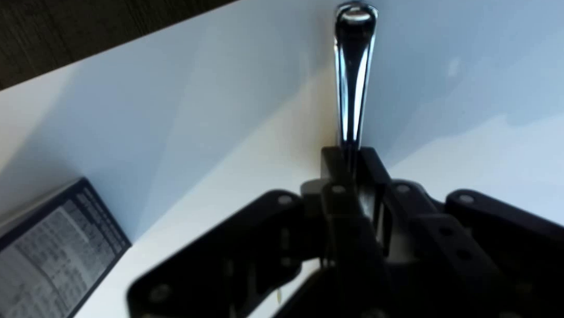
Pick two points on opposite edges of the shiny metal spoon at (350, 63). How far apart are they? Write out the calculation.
Physical size ≈ 6.1 cm
Endpoints: (340, 146), (358, 0)
Size in the image = sqrt((358 - 340)^2 + (146 - 0)^2) = 147 px
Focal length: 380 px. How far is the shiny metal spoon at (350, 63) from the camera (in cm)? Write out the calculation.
Depth = focal length * physical size / size in the image = 380 * 6.1 / 147 = 15.8 cm
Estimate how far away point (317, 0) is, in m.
0.159
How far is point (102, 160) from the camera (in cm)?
18.7
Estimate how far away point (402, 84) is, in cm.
16.7
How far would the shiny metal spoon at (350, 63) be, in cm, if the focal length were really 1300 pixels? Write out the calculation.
Depth = focal length * physical size / size in the image = 1300 * 6.1 / 147 = 53.9 cm
